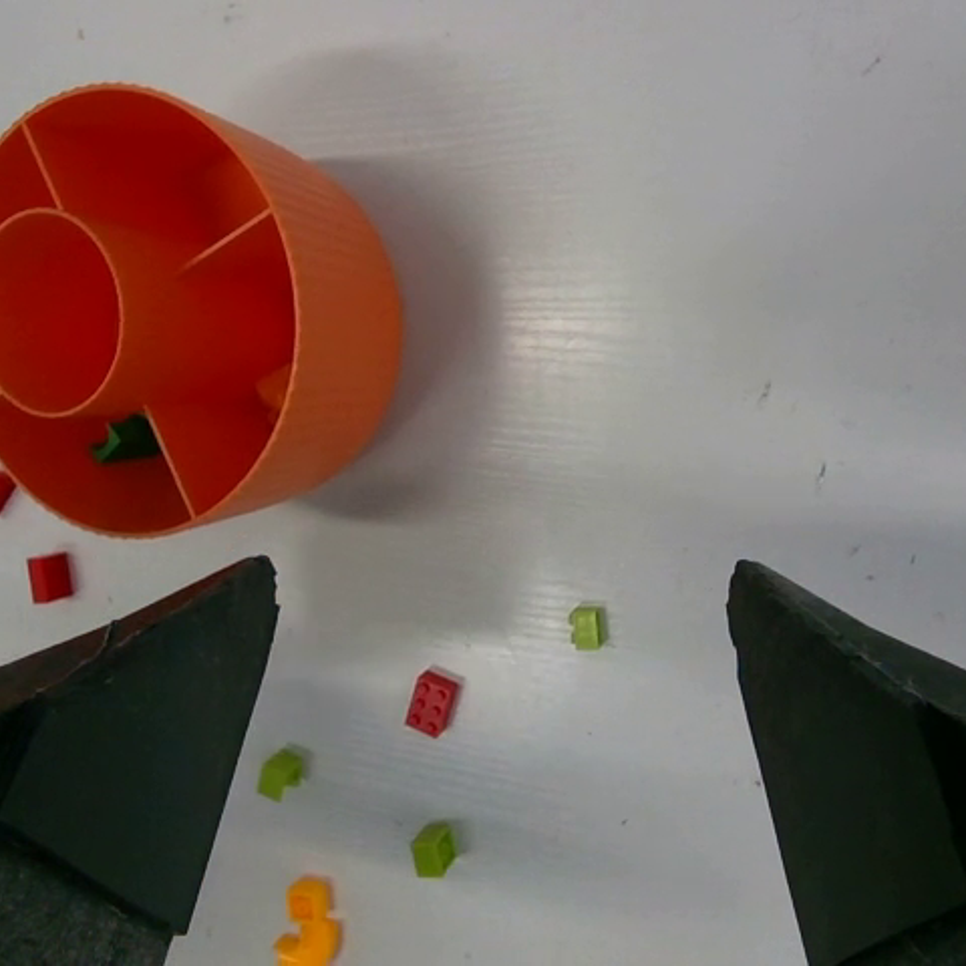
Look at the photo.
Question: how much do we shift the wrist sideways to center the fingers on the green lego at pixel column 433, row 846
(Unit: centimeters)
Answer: left: 3.5

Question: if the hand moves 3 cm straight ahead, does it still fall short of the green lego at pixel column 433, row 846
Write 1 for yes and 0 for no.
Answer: 0

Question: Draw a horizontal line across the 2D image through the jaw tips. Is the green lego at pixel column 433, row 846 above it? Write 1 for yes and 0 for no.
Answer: 0

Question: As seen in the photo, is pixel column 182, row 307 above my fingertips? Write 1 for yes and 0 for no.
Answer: 1

